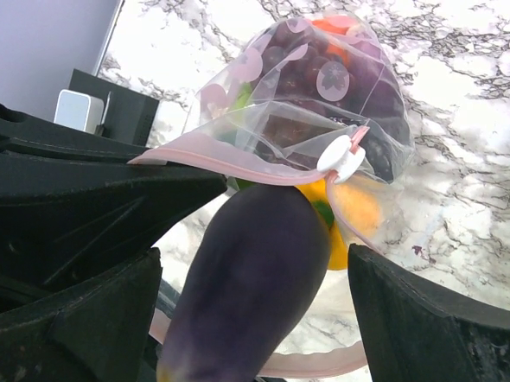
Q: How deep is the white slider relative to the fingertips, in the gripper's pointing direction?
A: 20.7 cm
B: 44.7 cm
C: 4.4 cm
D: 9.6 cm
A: C
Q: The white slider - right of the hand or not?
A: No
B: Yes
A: B
